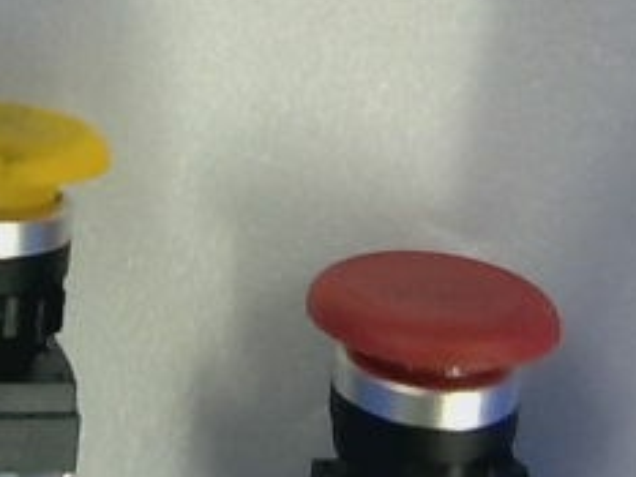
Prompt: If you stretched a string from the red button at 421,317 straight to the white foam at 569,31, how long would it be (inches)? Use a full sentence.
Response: The direct distance between the red button at 421,317 and the white foam at 569,31 works out to 2.3 in.

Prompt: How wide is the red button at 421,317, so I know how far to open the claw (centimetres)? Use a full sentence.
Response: The true width of the red button at 421,317 is 3.8 cm.

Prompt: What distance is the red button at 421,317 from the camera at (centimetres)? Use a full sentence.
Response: The distance from the camera to the red button at 421,317 is 19.7 cm.

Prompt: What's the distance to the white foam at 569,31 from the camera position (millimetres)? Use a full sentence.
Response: The distance from the camera to the white foam at 569,31 is 218 mm.

